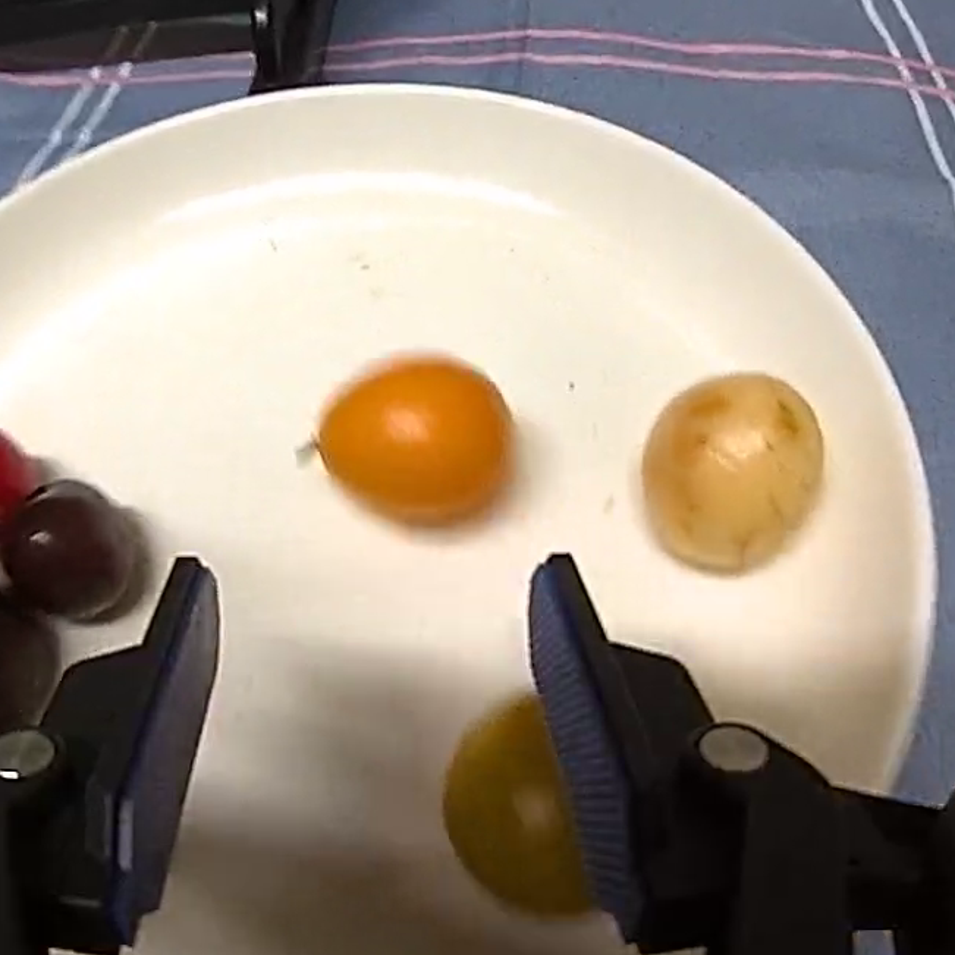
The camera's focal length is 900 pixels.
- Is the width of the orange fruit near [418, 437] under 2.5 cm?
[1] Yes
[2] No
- 2
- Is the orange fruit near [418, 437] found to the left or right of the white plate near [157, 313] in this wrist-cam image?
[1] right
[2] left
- 1
